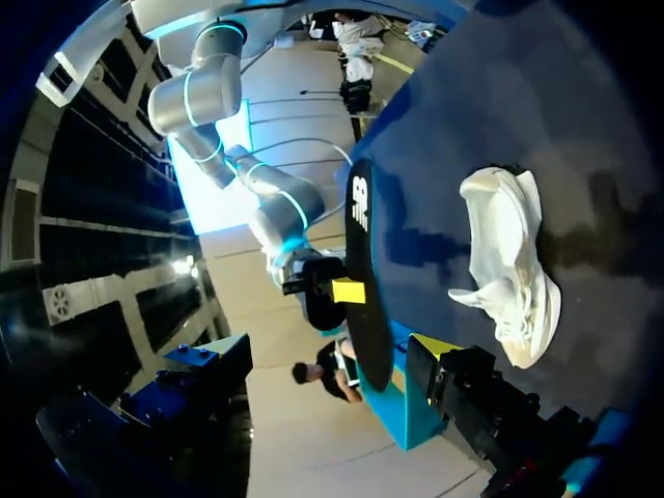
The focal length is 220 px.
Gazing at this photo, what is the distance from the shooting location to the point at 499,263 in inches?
8.32

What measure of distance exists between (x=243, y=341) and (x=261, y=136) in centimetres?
232.5

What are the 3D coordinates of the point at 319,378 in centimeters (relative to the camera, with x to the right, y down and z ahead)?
(-10.3, 113.6, 178.6)

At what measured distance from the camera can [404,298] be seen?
62.4 centimetres

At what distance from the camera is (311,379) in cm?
174.0

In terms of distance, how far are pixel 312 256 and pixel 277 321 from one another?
7.200 feet

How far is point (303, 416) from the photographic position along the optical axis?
6.315ft

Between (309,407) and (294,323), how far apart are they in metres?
1.026

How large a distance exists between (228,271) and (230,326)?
0.679 metres

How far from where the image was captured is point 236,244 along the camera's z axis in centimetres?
207.0

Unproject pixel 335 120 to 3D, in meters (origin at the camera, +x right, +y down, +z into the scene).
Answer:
(0.059, -1.467, 2.100)

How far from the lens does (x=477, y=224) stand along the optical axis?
24.4 centimetres

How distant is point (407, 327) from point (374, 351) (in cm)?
46.3

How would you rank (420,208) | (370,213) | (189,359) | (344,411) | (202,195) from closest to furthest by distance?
1. (189,359)
2. (370,213)
3. (420,208)
4. (202,195)
5. (344,411)

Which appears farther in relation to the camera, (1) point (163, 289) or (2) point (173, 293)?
(2) point (173, 293)

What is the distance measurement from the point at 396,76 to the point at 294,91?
45.66 inches

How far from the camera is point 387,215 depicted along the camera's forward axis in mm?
641

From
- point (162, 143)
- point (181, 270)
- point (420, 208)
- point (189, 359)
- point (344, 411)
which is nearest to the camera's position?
point (189, 359)

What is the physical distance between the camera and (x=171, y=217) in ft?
14.361

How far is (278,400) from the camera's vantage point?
6.892ft

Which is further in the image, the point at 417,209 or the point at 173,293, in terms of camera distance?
the point at 173,293

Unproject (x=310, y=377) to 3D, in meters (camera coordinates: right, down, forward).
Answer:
(-0.174, 1.094, 1.733)

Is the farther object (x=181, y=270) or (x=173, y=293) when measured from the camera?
(x=181, y=270)
